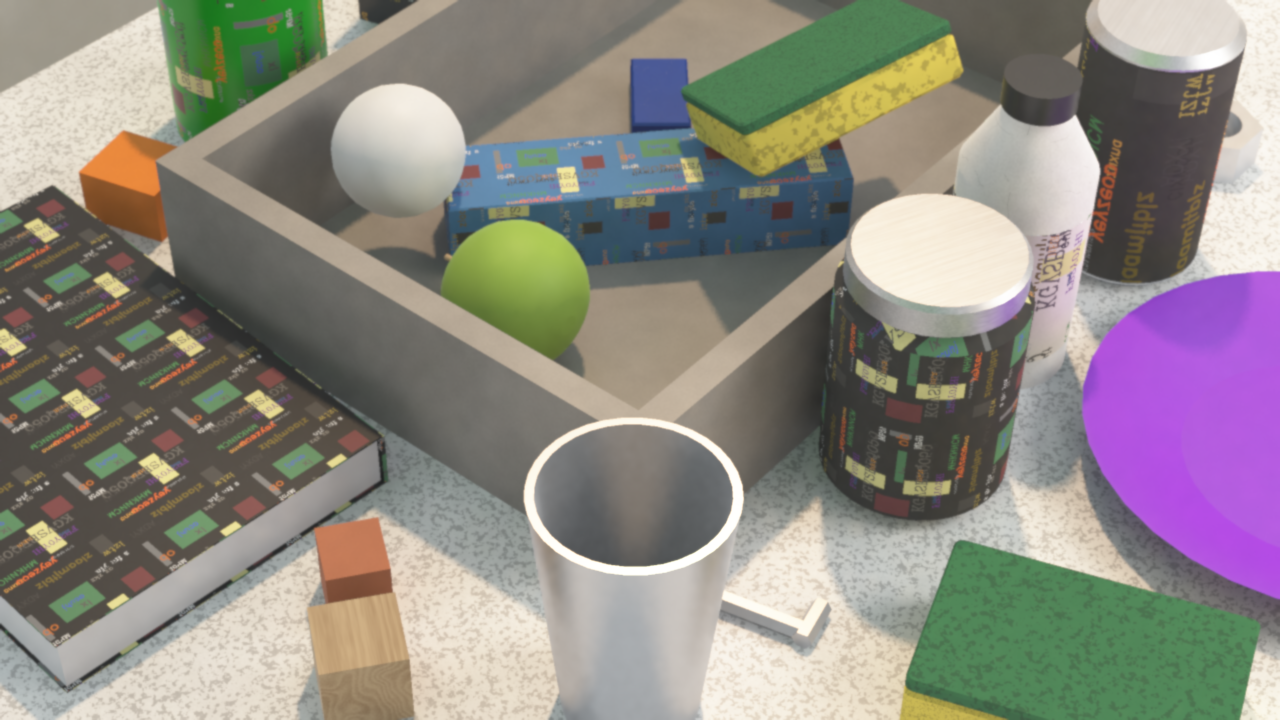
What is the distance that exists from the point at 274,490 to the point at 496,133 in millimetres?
270

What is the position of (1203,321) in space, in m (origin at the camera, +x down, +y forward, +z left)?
(-0.016, 0.941, -0.239)

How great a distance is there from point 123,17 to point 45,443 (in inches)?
20.71

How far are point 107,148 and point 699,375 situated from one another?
13.08 inches

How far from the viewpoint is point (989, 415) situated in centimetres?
83.5

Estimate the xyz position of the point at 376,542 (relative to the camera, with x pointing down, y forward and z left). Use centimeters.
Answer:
(6.7, 82.1, 9.7)

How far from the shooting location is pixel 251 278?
913mm

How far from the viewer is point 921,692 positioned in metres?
0.77

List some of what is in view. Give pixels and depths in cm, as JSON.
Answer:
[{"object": "book", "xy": [143, 444], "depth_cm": 86.1}, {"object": "ball", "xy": [398, 150], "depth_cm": 91.6}]

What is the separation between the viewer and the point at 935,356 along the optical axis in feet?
2.64

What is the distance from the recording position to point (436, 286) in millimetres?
968

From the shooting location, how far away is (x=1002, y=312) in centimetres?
80.4

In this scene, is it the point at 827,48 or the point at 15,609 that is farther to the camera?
the point at 827,48

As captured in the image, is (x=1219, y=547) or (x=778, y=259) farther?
(x=778, y=259)

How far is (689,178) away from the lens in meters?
0.96

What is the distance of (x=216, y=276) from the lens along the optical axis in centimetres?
93.2

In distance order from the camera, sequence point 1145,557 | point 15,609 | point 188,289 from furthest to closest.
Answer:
point 188,289
point 1145,557
point 15,609

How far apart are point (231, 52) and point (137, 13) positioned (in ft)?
1.22
